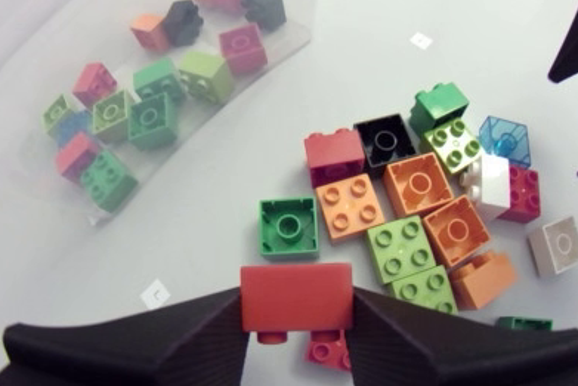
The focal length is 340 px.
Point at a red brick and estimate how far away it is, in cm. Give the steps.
Position in the image: (297, 296)
Opposite edges: (295, 263), (297, 330)
Size in the image = sqrt((297 - 295)^2 + (330 - 263)^2) = 67 px
Physical size ≈ 2.0 cm
Distance from the camera = focal length * physical size / size in the image = 340 * 2.0 / 67 = 10.1 cm
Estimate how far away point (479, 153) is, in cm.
18.9
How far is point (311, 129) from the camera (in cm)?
22.6
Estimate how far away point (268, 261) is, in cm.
20.0
